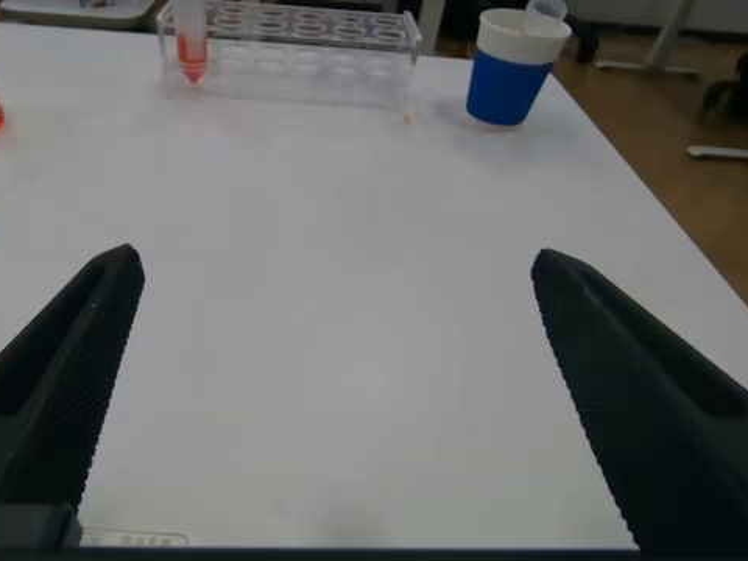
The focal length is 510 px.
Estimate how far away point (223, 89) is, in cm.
51.1
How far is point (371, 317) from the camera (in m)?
0.30
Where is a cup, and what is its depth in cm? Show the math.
Position in the image: (516, 55)
Edge pixels: (497, 124), (523, 31)
Size in the image = sqrt((523 - 497)^2 + (124 - 31)^2) = 97 px
Physical size ≈ 8.4 cm
Depth = focal length * physical size / size in the image = 510 * 8.4 / 97 = 44.2 cm
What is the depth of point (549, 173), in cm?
43.9
